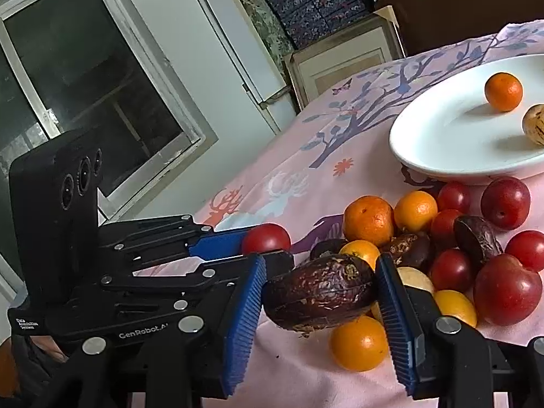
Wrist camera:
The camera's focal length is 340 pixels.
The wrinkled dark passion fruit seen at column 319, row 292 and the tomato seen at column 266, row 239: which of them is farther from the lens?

It would be the tomato.

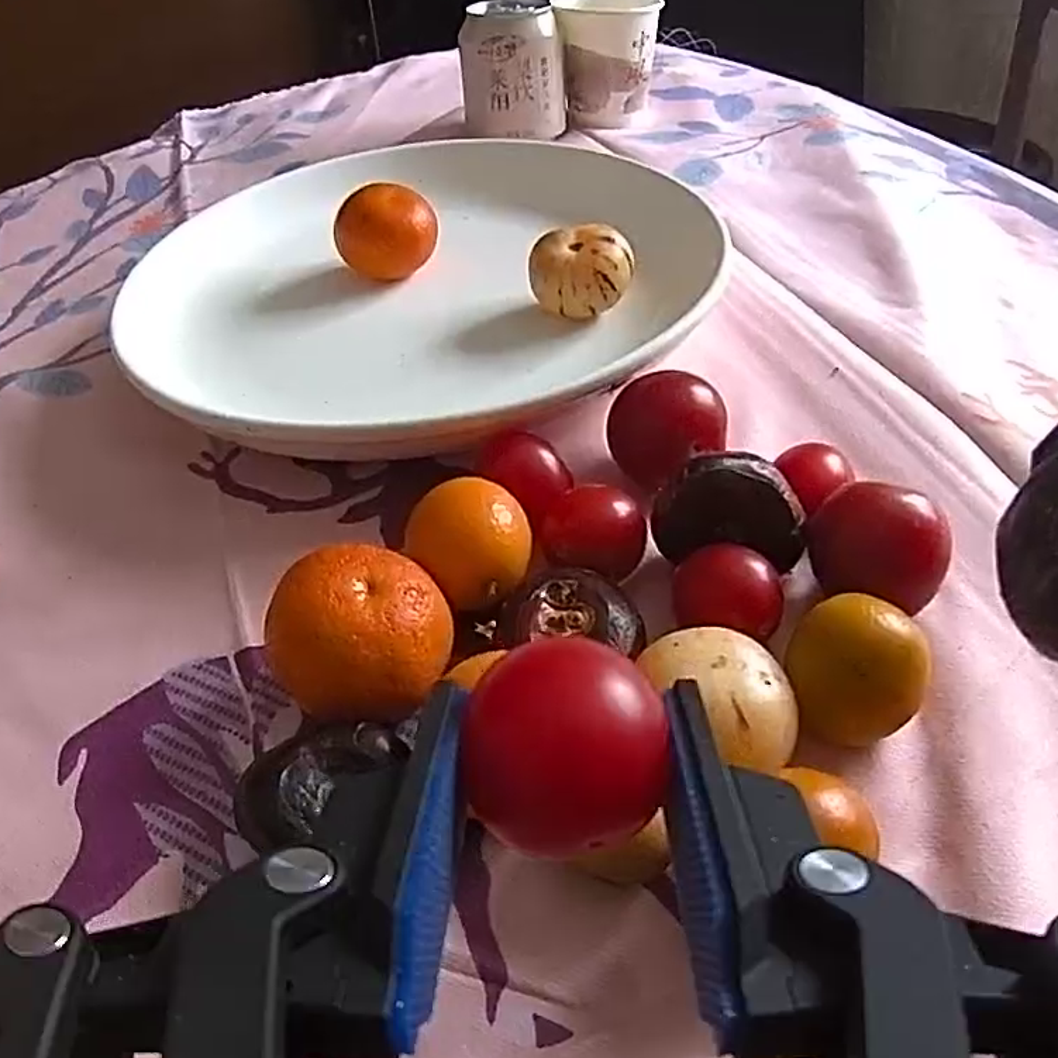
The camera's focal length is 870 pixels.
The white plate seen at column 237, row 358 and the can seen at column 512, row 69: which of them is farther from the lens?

It would be the can.

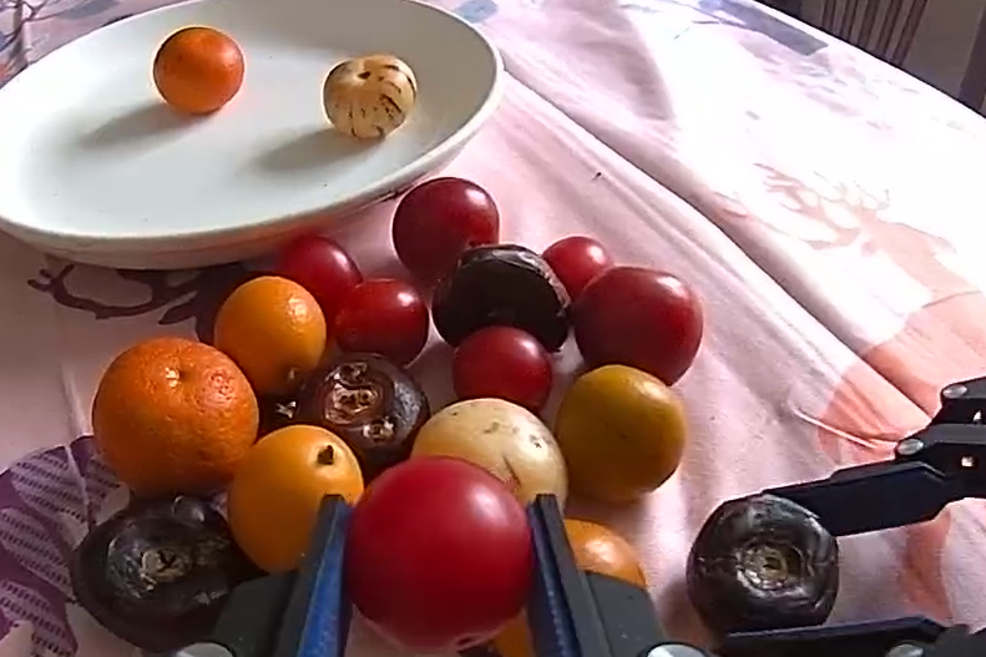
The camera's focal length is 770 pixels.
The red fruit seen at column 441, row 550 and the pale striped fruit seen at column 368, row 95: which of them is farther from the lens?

It would be the pale striped fruit.

